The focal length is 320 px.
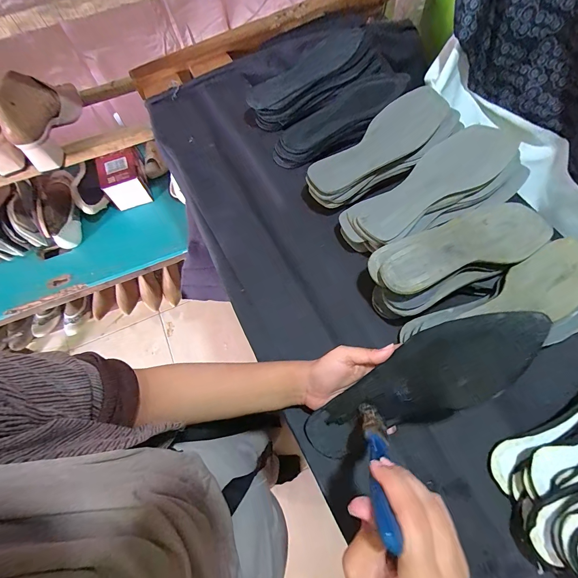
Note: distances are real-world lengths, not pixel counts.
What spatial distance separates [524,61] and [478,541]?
2.474 ft

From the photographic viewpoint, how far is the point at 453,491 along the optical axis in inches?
14.02

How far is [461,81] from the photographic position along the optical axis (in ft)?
2.074

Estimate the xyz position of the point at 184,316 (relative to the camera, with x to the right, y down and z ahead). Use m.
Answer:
(-0.478, 0.127, 1.439)

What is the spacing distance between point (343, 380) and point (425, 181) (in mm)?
303

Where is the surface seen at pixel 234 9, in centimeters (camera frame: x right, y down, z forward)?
(-16.5, -83.7, 94.7)

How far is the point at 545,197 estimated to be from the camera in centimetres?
61.6

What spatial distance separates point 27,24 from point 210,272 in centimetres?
58.7

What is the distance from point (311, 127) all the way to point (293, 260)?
10.38 inches

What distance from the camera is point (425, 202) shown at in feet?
1.429

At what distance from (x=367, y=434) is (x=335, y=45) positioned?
0.636 meters

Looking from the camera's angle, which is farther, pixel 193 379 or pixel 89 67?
pixel 89 67

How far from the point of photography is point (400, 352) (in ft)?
1.056

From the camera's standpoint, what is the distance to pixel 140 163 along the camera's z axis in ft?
2.939

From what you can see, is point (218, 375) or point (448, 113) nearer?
point (218, 375)

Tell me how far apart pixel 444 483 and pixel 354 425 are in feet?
0.426

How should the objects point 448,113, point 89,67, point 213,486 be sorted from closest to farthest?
point 213,486 < point 448,113 < point 89,67

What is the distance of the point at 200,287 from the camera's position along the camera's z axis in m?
0.981

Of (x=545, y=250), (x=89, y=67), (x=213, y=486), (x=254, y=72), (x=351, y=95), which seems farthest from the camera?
(x=89, y=67)

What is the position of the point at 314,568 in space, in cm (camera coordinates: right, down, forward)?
(7.8, 86.3, 97.3)

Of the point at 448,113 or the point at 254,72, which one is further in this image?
the point at 254,72

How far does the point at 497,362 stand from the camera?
0.937 ft

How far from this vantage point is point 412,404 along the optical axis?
320mm
